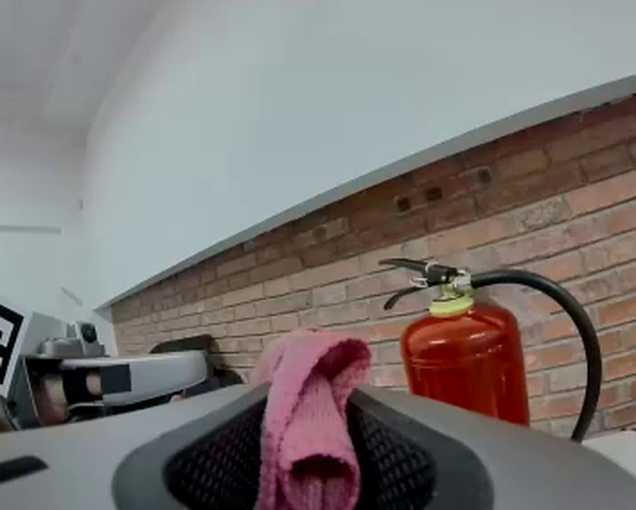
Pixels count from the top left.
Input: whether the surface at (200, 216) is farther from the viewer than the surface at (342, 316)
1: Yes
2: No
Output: 1
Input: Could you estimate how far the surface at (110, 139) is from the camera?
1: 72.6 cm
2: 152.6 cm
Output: 2
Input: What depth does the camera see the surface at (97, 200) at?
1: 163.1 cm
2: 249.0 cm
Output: 1
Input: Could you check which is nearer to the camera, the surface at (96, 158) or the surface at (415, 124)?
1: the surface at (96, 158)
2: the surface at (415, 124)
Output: 2
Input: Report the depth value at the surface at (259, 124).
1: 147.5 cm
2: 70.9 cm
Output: 2
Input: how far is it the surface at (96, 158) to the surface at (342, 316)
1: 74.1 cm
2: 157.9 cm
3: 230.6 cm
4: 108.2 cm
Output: 3
